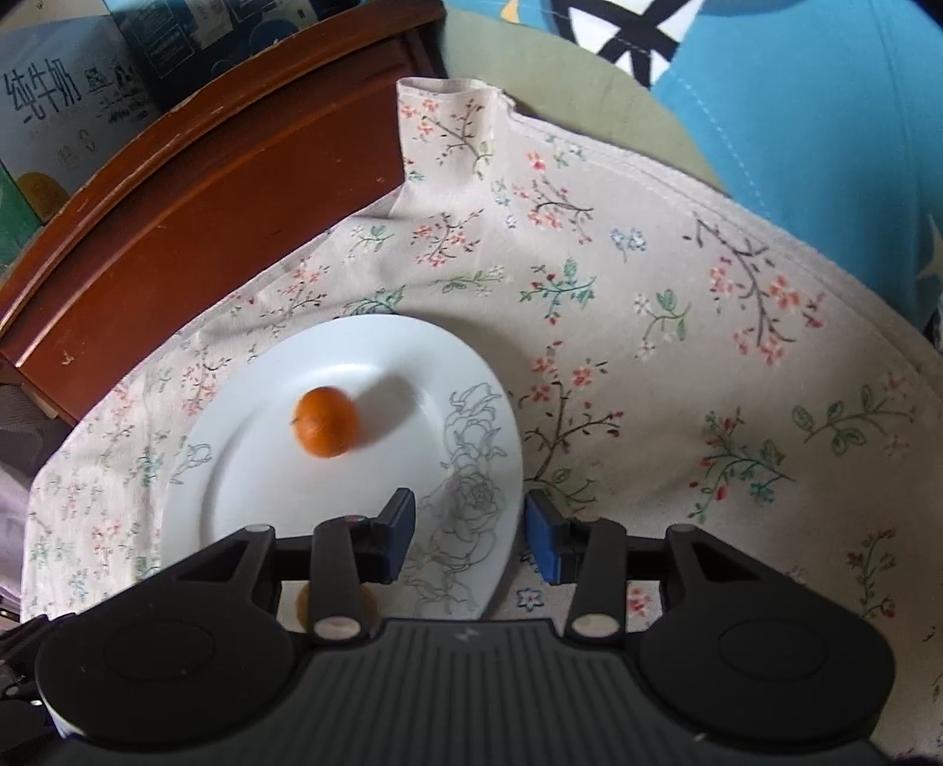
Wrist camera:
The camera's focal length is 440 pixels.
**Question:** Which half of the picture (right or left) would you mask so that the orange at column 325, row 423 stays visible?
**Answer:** right

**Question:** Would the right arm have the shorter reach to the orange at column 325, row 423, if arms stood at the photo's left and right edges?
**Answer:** no

